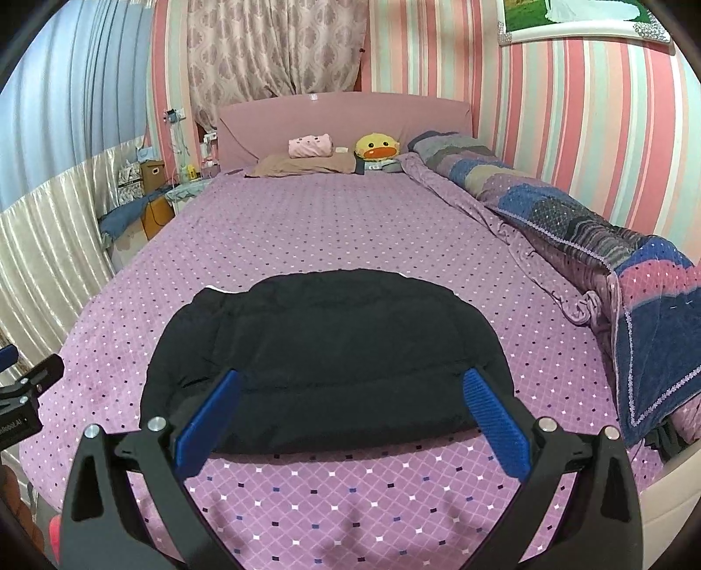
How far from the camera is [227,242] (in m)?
0.852

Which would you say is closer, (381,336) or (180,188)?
(381,336)

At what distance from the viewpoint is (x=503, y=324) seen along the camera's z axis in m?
0.524

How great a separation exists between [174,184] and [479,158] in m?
2.305

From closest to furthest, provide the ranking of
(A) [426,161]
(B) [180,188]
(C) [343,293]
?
(C) [343,293]
(A) [426,161]
(B) [180,188]

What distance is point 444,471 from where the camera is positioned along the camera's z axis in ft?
0.970

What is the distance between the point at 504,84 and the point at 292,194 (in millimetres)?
1554

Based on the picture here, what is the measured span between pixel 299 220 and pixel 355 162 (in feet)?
2.940

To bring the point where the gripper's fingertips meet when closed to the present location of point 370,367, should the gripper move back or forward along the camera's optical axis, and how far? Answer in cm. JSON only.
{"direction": "forward", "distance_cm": 20.2}

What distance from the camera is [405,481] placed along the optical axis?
0.290 m

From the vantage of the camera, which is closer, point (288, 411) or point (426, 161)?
point (288, 411)

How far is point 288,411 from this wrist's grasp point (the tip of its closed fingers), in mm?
215

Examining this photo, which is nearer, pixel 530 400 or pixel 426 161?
pixel 530 400

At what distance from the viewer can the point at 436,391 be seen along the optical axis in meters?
0.314

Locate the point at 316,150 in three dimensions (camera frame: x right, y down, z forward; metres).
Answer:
(-0.229, -0.923, 1.642)

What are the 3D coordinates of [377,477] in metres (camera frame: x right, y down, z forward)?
(0.036, 0.253, 0.296)

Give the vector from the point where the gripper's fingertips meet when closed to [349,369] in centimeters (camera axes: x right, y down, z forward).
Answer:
(-0.2, 6.6, 19.9)

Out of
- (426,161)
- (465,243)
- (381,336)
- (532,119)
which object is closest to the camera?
(381,336)

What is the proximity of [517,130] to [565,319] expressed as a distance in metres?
1.346

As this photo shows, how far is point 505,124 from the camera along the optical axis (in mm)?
1308

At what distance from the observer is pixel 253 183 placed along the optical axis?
4.599ft

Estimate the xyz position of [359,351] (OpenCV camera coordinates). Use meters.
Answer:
(0.012, 0.082, 0.343)

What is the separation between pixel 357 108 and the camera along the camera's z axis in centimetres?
164.2

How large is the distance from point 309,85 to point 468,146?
1.247 m

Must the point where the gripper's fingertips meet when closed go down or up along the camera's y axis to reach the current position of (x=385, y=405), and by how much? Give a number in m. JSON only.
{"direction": "down", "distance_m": 0.104}

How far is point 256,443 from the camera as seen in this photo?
282 mm

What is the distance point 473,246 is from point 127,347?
1.012 m
